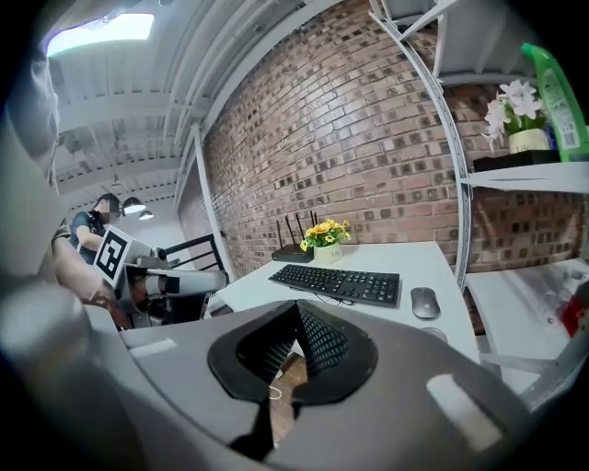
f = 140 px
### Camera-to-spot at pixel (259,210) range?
Maybe 1158 mm.

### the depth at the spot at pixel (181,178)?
About 2774 mm from the camera.

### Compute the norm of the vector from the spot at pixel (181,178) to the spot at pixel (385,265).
Straight line: 4210 mm.

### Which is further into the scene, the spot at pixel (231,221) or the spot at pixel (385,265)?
The spot at pixel (231,221) is further away.

